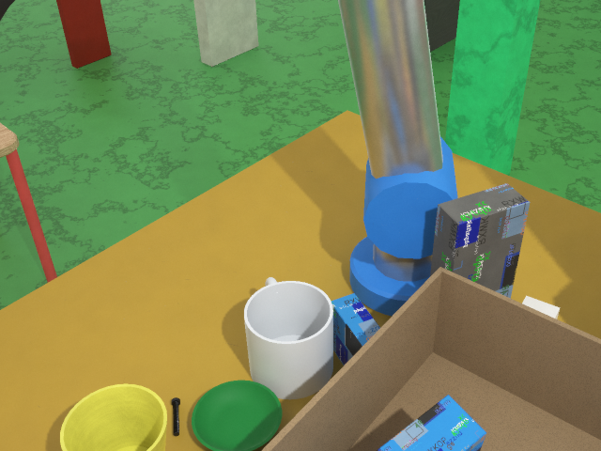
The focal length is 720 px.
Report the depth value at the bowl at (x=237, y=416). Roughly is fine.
722 millimetres
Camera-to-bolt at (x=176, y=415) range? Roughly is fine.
721 millimetres
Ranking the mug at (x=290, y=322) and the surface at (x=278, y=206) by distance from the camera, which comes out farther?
the surface at (x=278, y=206)
